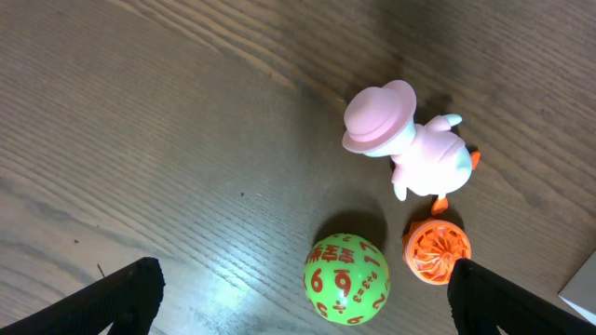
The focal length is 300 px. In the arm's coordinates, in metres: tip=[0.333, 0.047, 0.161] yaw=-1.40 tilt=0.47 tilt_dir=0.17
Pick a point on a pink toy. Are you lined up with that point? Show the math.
Pink toy: pixel (435, 162)
Going straight down, the gripper lands at: (296, 208)
Error right in the picture: about 0.102 m
Error up in the picture: about 0.041 m
Picture right, in the arm's axes = (cos(yaw), sin(yaw)) = (cos(-1.40), sin(-1.40)) = (0.170, -0.985)
Picture up, in the arm's axes = (-sin(yaw), cos(yaw)) = (0.985, 0.170)
Move = error right * picture right + error up * picture up = 0.102 * (0.170, -0.985) + 0.041 * (0.985, 0.170) = (0.058, -0.093) m
New position = tip + move = (0.333, 0.047) + (0.058, -0.093) = (0.391, -0.046) m
Length of the move = sqrt(0.058^2 + (-0.093)^2) = 0.110 m
Lined up (within 0.02 m)? 0.110 >= 0.02, so no
